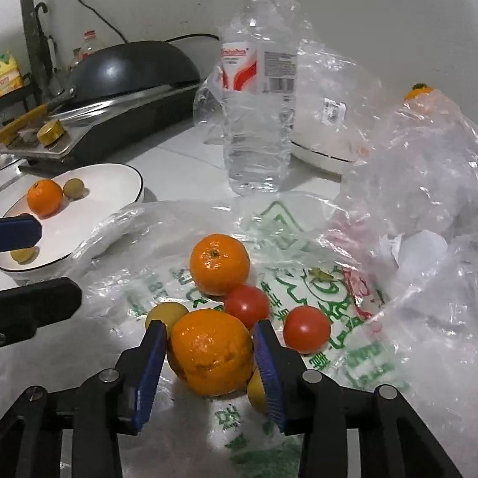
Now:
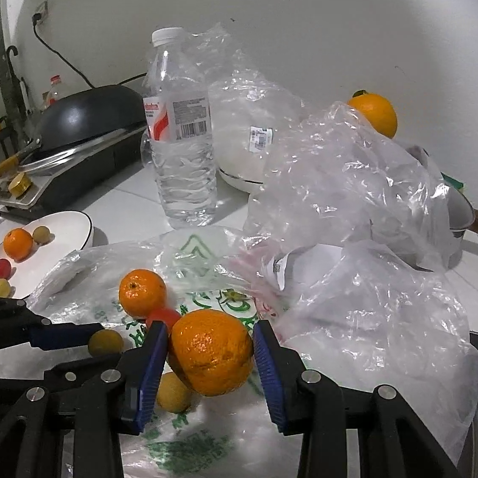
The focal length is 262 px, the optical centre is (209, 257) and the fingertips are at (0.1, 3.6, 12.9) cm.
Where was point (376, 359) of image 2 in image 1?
[466, 354]
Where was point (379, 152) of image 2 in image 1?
out of view
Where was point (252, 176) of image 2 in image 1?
[324, 149]
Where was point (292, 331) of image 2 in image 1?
[392, 321]
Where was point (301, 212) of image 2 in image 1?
[405, 194]
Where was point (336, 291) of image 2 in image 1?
[439, 282]
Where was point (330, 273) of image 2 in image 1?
[437, 262]
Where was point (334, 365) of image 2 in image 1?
[424, 357]
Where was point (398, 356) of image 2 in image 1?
out of view
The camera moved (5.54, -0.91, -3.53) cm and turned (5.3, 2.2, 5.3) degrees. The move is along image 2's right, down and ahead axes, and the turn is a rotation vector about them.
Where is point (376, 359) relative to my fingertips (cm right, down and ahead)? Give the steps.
Match in image 1: (466, 354)
Lens distortion: too large to triangulate
Depth by eye ≈ 12.4 cm
Right of the camera ≈ 10.0 cm
Down from the camera ≈ 6.1 cm
Offset = (right, down, depth) − fingertips = (10.0, 6.1, 12.4) − (0.1, 3.6, 12.9) = (9.9, 2.5, -0.5) cm
Between the fingers? no
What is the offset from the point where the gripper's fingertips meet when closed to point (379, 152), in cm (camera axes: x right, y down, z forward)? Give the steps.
Match in image 1: out of view, so can't triangulate
Depth by eye ≈ 12.3 cm
Right of the camera ≈ 10.2 cm
Down from the camera ≈ -6.3 cm
Offset = (right, down, depth) − fingertips = (10.2, -6.3, 12.3) − (0.1, 3.6, 12.9) = (10.1, -9.9, -0.6) cm
Between the fingers? no
